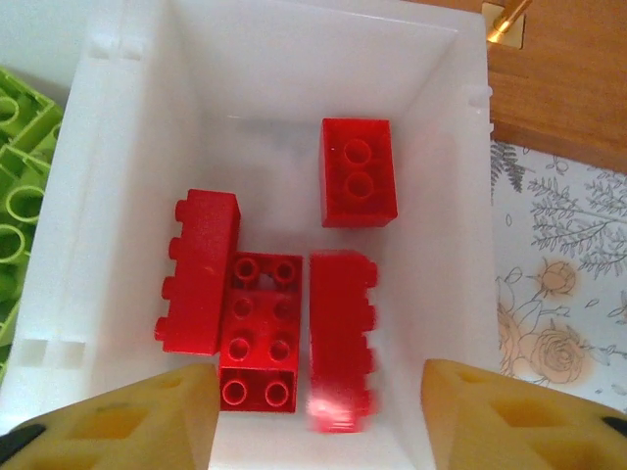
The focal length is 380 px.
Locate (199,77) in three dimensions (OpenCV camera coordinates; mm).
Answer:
(-50, -67, 162)

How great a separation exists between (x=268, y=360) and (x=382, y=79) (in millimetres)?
123

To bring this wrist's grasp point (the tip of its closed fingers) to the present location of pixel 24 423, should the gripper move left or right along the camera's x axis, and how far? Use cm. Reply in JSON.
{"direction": "left", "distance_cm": 5.0}

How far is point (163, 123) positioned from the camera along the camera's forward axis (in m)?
0.132

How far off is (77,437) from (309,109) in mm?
158

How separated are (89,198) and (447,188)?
111 mm

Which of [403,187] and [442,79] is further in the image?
[403,187]

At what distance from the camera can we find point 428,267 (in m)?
0.141

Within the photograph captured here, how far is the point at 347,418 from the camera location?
0.141 m

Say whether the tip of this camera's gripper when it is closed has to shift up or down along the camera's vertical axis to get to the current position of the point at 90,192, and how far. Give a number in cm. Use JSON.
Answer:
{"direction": "up", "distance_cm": 4.7}

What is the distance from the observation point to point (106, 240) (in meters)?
0.103

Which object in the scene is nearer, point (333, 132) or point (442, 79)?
point (442, 79)

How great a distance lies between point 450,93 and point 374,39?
0.110ft

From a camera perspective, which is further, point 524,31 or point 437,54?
point 524,31

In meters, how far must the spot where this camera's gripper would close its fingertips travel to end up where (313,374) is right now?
0.052

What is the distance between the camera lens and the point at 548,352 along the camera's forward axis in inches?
7.54

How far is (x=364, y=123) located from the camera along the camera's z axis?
0.180 m

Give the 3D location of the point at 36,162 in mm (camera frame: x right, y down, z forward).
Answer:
(-104, -27, 140)

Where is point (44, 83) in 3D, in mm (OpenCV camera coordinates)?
(-125, -70, 174)

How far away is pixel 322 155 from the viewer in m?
0.181

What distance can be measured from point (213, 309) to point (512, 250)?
155 millimetres

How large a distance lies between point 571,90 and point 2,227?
0.885 feet

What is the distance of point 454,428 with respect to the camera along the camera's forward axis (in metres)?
0.074

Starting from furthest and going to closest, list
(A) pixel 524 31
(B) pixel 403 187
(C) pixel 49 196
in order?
1. (A) pixel 524 31
2. (B) pixel 403 187
3. (C) pixel 49 196

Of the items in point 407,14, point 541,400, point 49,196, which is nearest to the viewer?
point 541,400

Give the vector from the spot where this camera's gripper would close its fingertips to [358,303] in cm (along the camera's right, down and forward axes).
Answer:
(1.5, -0.9, 5.8)

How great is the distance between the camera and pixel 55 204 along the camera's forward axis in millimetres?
104
